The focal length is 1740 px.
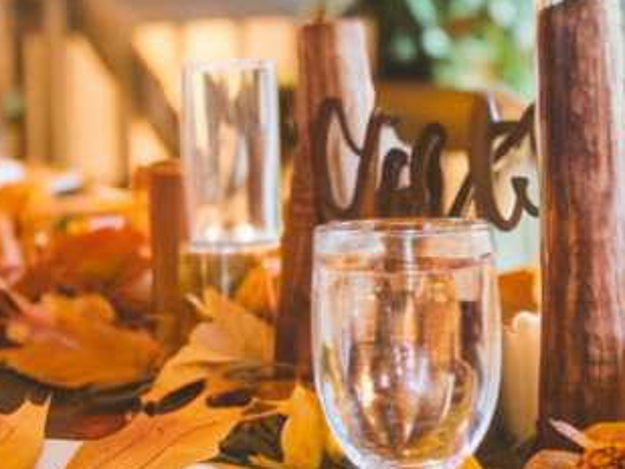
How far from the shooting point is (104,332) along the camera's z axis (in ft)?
3.30

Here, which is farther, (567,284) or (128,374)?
(128,374)

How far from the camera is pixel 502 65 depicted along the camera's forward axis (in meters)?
3.49

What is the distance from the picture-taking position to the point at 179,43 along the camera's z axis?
13.4 feet

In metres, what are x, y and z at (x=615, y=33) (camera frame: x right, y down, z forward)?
(0.13, -0.08, 0.73)

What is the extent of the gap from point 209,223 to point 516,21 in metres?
2.56

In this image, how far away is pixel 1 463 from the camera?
0.68 metres

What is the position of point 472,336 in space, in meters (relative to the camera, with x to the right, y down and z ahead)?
(0.06, 0.04, 0.64)

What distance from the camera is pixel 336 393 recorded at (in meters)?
0.63

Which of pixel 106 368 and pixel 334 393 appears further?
pixel 106 368

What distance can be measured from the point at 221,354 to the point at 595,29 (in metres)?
0.29

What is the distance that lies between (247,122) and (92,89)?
13.1 feet

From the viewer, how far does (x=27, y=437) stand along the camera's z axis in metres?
0.68

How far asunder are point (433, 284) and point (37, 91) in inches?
137

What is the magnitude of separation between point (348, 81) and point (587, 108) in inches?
8.3

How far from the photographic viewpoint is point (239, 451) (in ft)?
2.77

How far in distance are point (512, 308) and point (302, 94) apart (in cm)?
16

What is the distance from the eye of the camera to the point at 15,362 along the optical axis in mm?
1013

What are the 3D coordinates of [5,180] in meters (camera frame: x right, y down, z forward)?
(-0.31, -0.05, 1.72)

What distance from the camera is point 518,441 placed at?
83 cm
